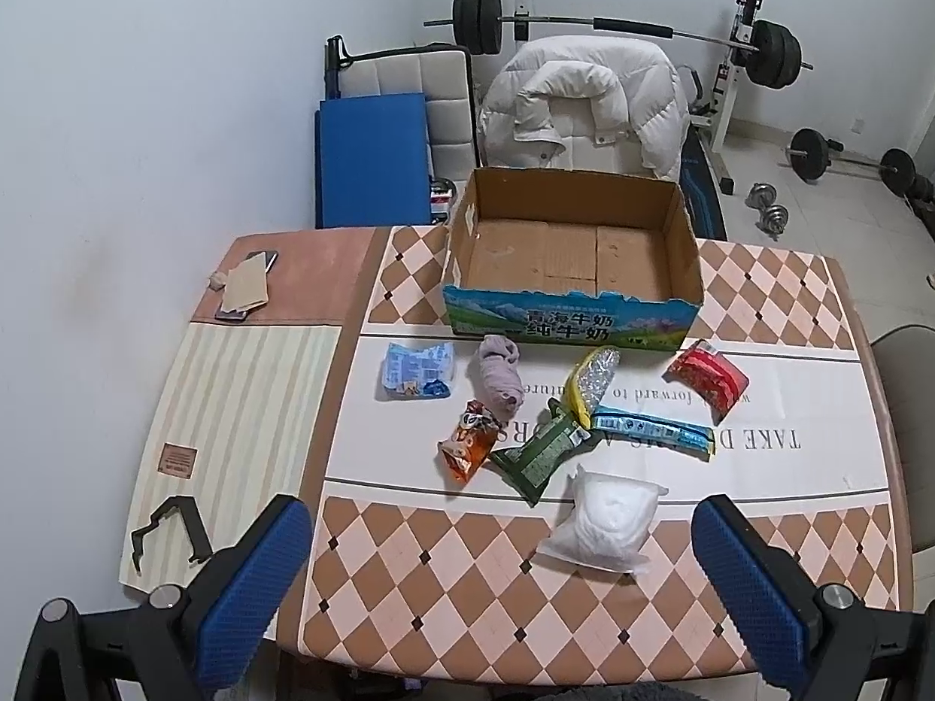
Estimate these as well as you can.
Suppose a haze effect is added that grows stronger toward the top of the picture; which of the rolled grey sock at (x=501, y=374) or the white pouch looks hazier? the rolled grey sock
For someone standing opposite the camera and facing it, is the yellow-silver packet at (x=590, y=378) to their right or left of the black clip? left
Looking at a transparency of this image from its reverse side, is the card at (x=245, y=286) to the right or left? right
After turning this image a quarter turn clockwise, is the light blue packet at (x=416, y=368) below or above the card at (x=245, y=286)? below
Asked to hand over the left-hand one of the two as seen in the picture, which would you give, the red packet at (x=708, y=378) or the black clip? the black clip
